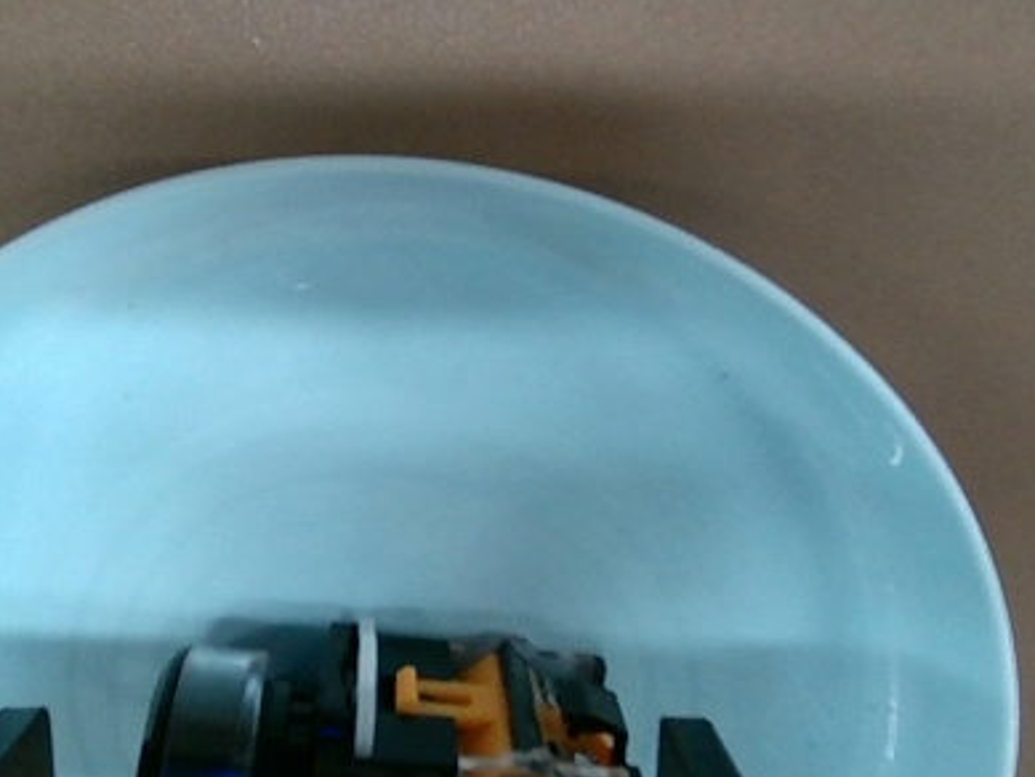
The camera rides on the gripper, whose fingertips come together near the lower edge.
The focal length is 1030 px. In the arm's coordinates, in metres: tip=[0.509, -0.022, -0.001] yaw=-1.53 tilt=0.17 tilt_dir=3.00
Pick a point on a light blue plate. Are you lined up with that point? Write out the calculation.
Light blue plate: at (411, 395)
Where the gripper would land: (364, 741)
Offset right in the image ≈ 0.007 m
Offset up in the image ≈ 0.057 m
Image right, in the arm's axes = (cos(yaw), sin(yaw)) = (cos(-1.53), sin(-1.53)) = (0.041, -0.999)
Image up, in the arm's axes = (-sin(yaw), cos(yaw)) = (0.999, 0.041)
Move = offset right × image right + offset up × image up = 0.007 × (0.041, -0.999) + 0.057 × (0.999, 0.041) = (0.057, -0.005) m
Target = tip + move = (0.509, -0.022) + (0.057, -0.005) = (0.566, -0.027) m
Length of the move = √(0.057² + (-0.005)²) = 0.057 m
Lined up (within 0.02 m)? 0.057 ≥ 0.02, so no
